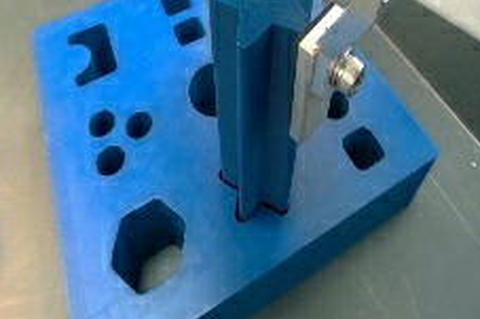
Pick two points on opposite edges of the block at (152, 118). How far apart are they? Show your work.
True size ≈ 24.0 cm
Edge pixels: (78, 13), (277, 295)
Apparent size = √((277 − 78)² + (295 − 13)²) = 345 px
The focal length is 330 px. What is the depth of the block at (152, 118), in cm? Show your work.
Distance from the camera = focal length × true size ÷ apparent size = 330 × 24.0 ÷ 345 = 23.0 cm
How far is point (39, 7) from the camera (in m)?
0.371
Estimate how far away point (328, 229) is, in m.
0.192
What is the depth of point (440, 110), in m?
0.296
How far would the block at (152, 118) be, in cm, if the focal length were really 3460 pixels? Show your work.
Distance from the camera = focal length × true size ÷ apparent size = 3460 × 24.0 ÷ 345 = 240.7 cm
